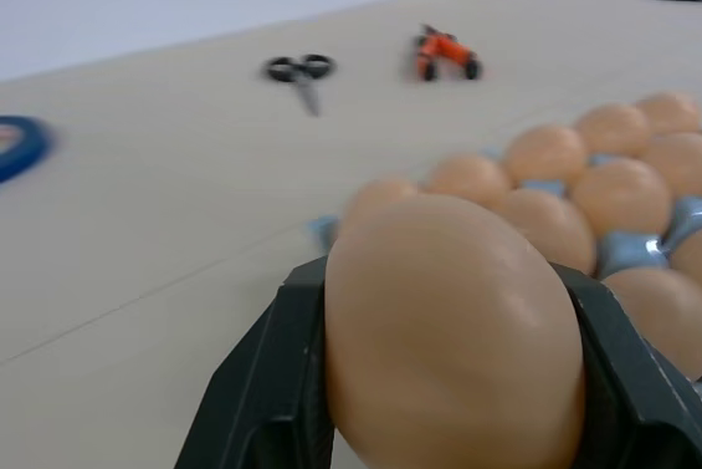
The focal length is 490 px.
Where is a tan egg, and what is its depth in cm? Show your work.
Location: (454, 347)
Edge pixels: (326, 356), (580, 356)
Span in pixels = 580 - 326 = 254 px
Real span: about 3.5 cm
Distance from the camera = focal length * real span / span in pixels = 490 * 3.5 / 254 = 6.8 cm
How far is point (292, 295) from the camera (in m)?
0.073
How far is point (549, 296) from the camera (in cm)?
6.9
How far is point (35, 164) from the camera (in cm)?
30.0
